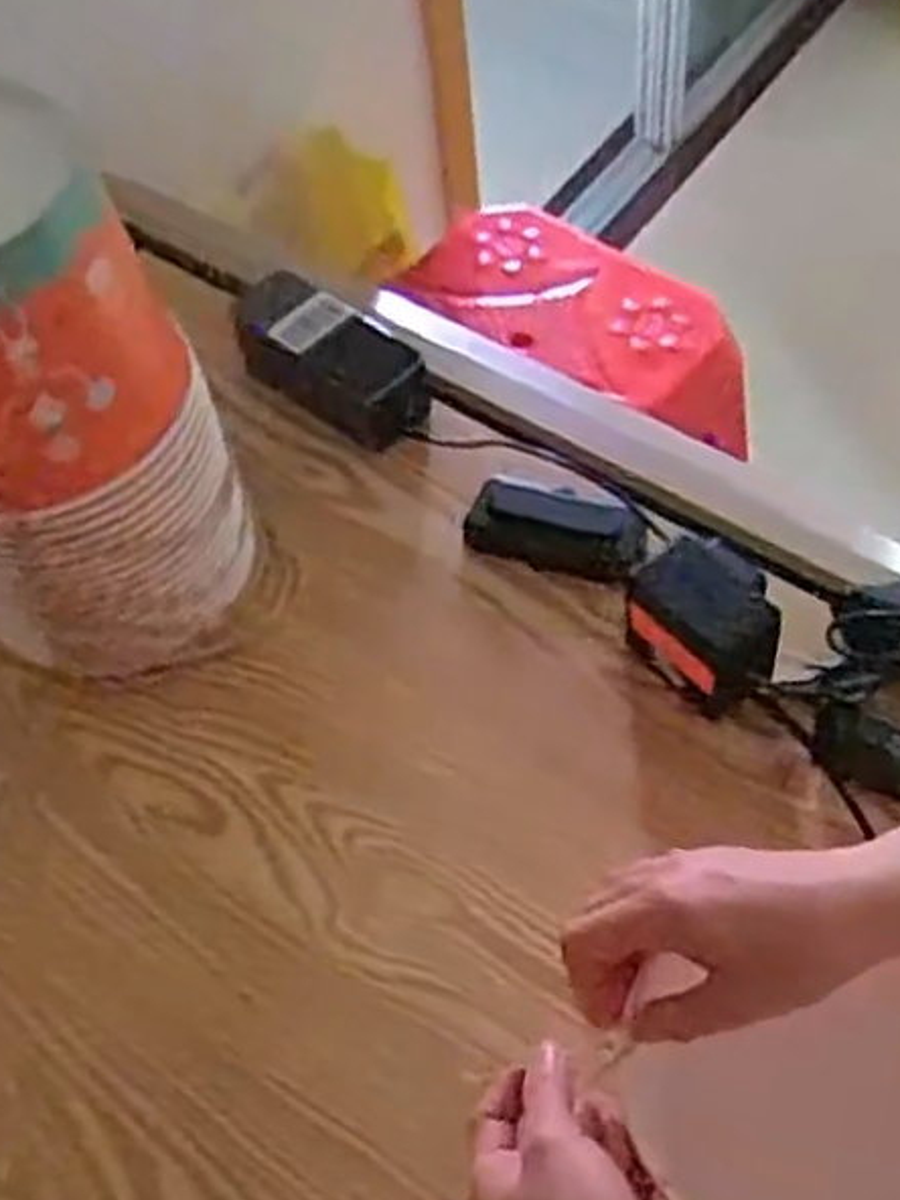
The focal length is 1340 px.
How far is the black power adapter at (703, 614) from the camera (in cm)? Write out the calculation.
Endpoints: (638, 567), (770, 680)
Actual size ≈ 9.4 cm
Size in the image = √((770 - 638)² + (680 - 567)²) = 174 px
Distance from the camera = focal length · actual size / size in the image = 1340 · 9.4 / 174 = 72.4 cm
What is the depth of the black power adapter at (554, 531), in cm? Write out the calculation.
Endpoints: (465, 513), (646, 549)
Actual size ≈ 10.8 cm
Size in the image = √((646 - 465)² + (549 - 513)²) = 185 px
Distance from the camera = focal length · actual size / size in the image = 1340 · 10.8 / 185 = 78.2 cm
